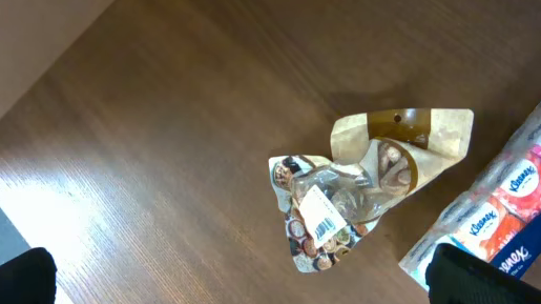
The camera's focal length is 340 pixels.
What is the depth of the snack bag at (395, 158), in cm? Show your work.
True size ≈ 20.5 cm
Edges: (285, 221), (472, 115)
Apparent size = √((472 − 285)² + (221 − 115)²) = 215 px
Distance from the camera = focal length × true size ÷ apparent size = 340 × 20.5 ÷ 215 = 32.4 cm
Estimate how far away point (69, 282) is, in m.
0.422
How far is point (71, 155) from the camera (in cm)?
45.4
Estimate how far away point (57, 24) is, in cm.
44.7
